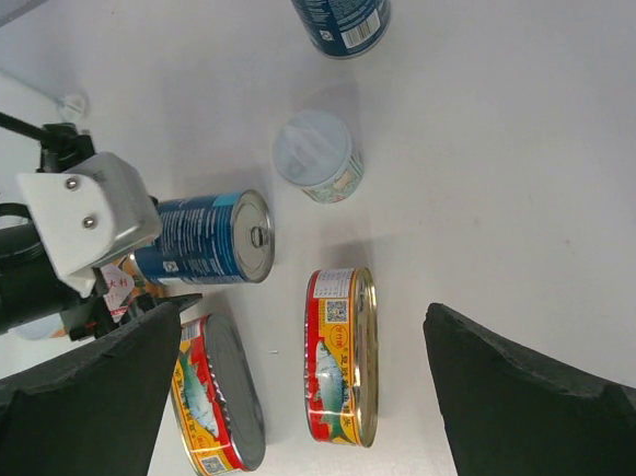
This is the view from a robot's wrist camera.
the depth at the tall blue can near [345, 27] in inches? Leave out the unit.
14.9

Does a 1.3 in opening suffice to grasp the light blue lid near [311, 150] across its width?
No.

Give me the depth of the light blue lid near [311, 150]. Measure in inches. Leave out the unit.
14.0

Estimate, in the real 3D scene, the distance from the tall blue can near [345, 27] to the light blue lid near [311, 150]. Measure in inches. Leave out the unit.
4.8

